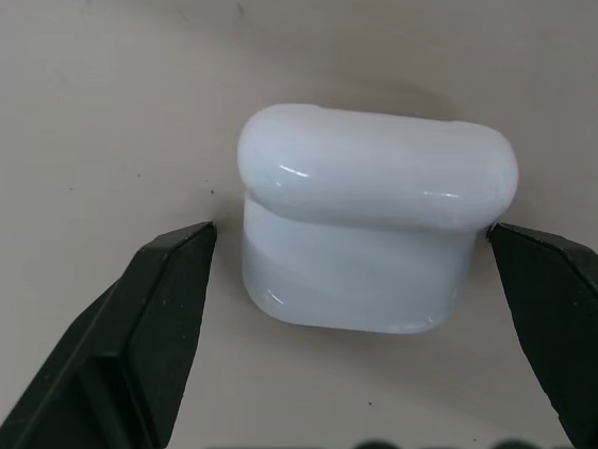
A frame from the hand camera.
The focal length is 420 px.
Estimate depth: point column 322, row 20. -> 8.8 cm
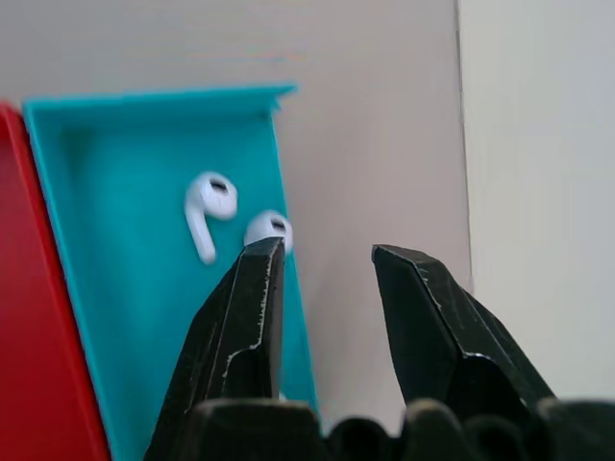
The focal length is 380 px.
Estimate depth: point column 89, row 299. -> 9.8 cm
